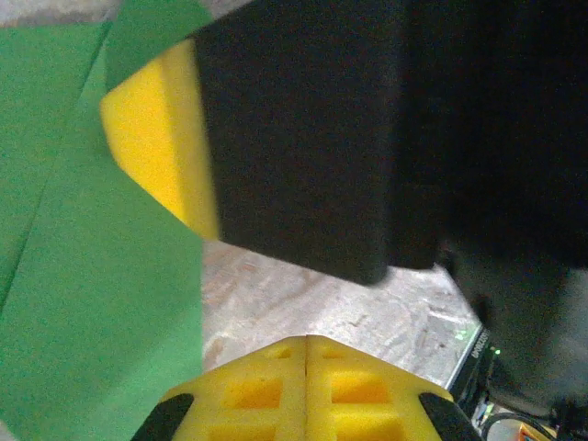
Estimate how far from the lens the green paper located at (102, 304) is. [cm] Leave out the unit.

9.1

Need depth of the point at (282, 398) from the camera. [cm] Leave out the unit.

6.3

Which has the lower depth value, the point at (343, 372) or the point at (494, 397)?

point at (343, 372)

Quick check: how far is the point at (282, 398) from the green paper located at (102, 304) in cm? Leave out the unit.

5.6

Compare the depth of the point at (491, 363) and the point at (157, 385); which is closer to the camera?

point at (157, 385)

From this vantage point, how far off is the point at (462, 141) in cm? Leave out the unit.

6.3

What distance separates the point at (494, 397) from the point at (157, 385) in cm? Leave out the unit.

33.7

